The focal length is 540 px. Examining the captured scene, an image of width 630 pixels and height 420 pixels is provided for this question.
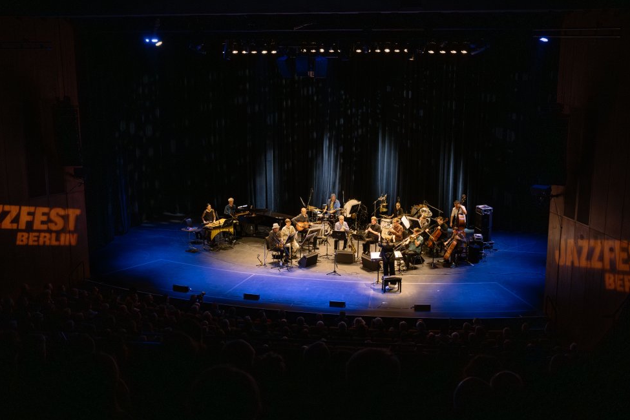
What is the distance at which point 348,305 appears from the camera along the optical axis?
10909 mm

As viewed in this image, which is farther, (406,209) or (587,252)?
(406,209)

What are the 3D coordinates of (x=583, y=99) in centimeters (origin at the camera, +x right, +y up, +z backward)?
(485, 199, -977)

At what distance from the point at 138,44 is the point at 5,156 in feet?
26.4

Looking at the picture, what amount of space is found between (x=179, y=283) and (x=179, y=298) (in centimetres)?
106

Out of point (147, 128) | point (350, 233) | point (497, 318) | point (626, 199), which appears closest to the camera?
point (626, 199)

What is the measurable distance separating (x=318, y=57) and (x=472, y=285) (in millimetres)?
6858

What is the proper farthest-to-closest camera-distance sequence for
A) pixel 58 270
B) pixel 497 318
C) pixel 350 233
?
pixel 350 233, pixel 58 270, pixel 497 318

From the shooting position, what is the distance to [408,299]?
1140cm

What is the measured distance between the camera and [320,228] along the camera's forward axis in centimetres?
1502

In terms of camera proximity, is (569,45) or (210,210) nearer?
(569,45)

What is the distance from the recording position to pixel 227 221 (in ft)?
52.0

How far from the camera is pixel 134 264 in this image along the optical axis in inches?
548

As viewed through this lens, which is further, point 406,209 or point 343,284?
point 406,209

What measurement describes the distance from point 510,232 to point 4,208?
15.1 m

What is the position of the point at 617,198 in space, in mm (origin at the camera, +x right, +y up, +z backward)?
(4768, 179, -8550)

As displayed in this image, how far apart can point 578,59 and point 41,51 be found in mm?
10860

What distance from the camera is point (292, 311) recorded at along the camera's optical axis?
1041 centimetres

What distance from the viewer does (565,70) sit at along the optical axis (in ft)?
35.2

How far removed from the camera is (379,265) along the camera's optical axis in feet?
42.1

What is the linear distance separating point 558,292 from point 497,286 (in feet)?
5.52

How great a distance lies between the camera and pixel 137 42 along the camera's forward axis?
682 inches

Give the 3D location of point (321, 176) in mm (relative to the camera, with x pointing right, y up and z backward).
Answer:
(236, 1248, -19727)
